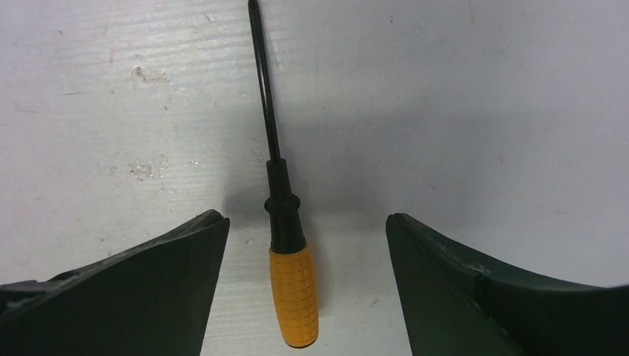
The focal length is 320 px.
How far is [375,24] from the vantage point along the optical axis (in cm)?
12.5

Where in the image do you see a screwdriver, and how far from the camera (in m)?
(285, 237), 0.147 m

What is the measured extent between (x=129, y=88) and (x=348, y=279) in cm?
13.9

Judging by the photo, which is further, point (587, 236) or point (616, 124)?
point (587, 236)

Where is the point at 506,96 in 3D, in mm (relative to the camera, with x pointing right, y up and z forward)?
(83, 34, 136)

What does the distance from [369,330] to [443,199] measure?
9.1cm

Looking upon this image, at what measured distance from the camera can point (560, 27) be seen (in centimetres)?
12.6

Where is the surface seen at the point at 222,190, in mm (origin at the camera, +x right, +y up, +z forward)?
(-43, -6, 152)

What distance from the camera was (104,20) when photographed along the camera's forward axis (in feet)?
0.407

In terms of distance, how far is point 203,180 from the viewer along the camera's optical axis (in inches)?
5.92

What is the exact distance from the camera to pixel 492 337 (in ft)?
0.213

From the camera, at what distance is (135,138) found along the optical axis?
0.467 feet

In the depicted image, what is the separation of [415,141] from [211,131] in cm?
9.0

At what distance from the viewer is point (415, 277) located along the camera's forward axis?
0.368ft

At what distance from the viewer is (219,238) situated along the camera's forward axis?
0.140 metres

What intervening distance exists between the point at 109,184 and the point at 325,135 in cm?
10.4
